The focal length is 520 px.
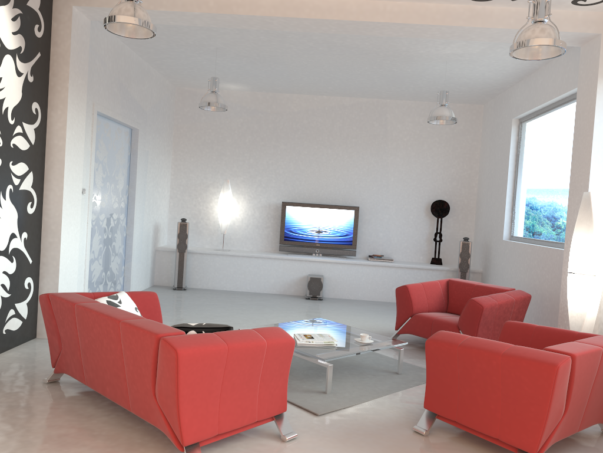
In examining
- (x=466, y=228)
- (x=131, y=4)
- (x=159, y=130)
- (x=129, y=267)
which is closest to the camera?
(x=131, y=4)

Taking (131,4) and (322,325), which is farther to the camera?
(322,325)

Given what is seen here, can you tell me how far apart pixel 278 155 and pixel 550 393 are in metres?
7.07

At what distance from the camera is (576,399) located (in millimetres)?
3157

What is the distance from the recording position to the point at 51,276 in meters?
5.22

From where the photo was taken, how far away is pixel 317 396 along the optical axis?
409 centimetres

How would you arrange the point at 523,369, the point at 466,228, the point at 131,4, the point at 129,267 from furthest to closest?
the point at 466,228
the point at 129,267
the point at 131,4
the point at 523,369

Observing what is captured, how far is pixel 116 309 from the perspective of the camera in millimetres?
3395

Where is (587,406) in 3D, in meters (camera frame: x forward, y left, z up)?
(3.30, -1.81, -1.13)

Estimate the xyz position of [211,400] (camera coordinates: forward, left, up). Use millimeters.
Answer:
(2936, 508, -975)

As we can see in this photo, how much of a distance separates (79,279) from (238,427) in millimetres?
3774

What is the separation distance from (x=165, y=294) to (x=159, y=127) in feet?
9.06

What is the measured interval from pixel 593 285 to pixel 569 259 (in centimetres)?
29

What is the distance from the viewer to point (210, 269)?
889cm

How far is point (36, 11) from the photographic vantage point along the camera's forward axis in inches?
192

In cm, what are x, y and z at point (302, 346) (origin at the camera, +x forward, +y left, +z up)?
(446, -1, -102)

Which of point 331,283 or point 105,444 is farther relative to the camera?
point 331,283

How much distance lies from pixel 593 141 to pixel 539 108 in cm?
213

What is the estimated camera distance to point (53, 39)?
16.9ft

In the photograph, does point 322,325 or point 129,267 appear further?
point 129,267

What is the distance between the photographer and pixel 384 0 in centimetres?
500

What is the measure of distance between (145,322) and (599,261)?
3.83m

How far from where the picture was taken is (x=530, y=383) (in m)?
3.01
